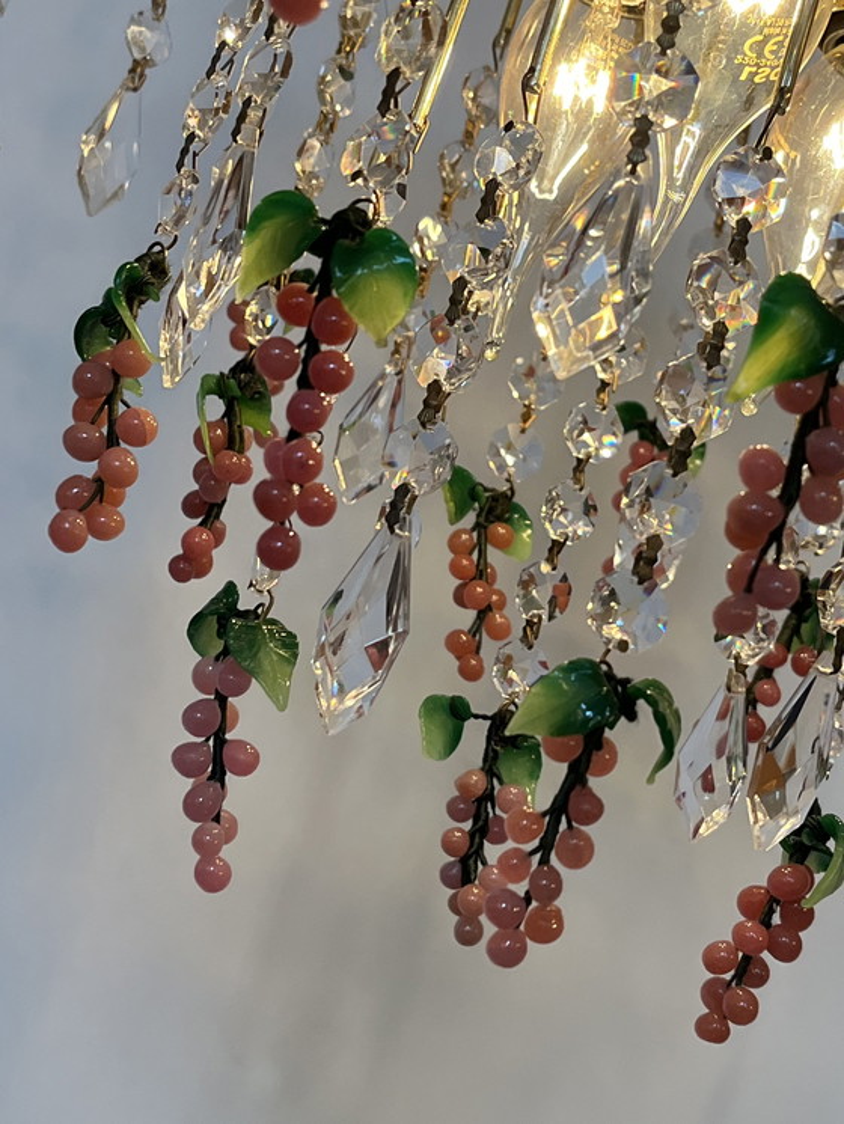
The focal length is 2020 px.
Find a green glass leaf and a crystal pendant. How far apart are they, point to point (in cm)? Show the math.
Green glass leaf: at (376, 279), depth ≈ 53.1 cm
Crystal pendant: at (363, 629), depth ≈ 53.4 cm
Difference in the image plane ≈ 9.2 cm
Depth difference = 53.4 - 53.1 = 0.3 cm
Distance = √(difference in the image plane² + depth difference²) = √(9.2² + 0.3²) = 9.2 cm
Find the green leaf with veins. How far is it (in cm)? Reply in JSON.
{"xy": [264, 654], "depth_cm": 63.5}
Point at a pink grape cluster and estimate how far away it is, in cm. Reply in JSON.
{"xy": [302, 418], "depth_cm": 52.8}
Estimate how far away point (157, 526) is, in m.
0.831
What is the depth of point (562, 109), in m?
0.650
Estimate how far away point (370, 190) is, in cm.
54.2
